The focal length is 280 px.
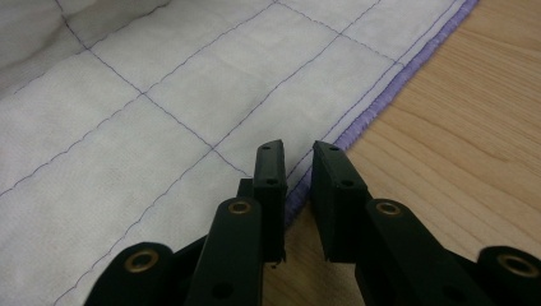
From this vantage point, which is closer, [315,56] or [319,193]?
[319,193]

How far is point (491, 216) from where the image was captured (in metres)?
0.112

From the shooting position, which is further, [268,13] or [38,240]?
[268,13]

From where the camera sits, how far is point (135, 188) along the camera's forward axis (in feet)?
0.362

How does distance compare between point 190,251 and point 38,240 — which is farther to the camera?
point 38,240

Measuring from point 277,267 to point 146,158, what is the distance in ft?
0.227

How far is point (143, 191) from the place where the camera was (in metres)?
0.110

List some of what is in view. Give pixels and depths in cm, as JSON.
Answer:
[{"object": "purple hem", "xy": [364, 115], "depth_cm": 13.1}]

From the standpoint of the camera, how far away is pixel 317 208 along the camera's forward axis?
0.093 metres

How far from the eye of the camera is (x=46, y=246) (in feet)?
0.323

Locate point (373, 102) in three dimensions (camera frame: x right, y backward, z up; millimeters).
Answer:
(50, -135, 24)

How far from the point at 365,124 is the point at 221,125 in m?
0.067

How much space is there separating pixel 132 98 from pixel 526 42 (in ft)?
0.733

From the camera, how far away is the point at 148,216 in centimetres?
10.5

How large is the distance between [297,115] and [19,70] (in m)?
0.139

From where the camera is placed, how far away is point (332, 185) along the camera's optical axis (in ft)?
0.237

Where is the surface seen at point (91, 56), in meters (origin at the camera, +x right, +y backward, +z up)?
(-0.093, -0.143, 0.050)

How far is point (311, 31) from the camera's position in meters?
0.158
